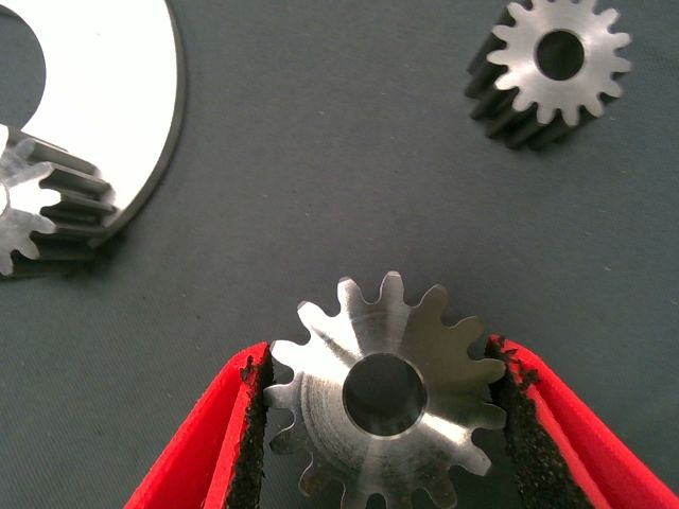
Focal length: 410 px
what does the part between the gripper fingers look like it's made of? Shiny metal, probably steel
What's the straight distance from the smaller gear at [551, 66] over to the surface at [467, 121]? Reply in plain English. The vector from the smaller gear at [551, 66] to the surface at [467, 121] has a length of 0.030 metres.
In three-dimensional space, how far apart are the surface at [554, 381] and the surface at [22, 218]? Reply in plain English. The straight-line distance between the surface at [554, 381] and the surface at [22, 218] is 0.134 metres.
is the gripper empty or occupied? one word Occupied
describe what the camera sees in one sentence A red gripper with black pads has its fingers on either side of a toothed metal gear, with two more gears and a white ring-shaped disc on a dark gray surface.
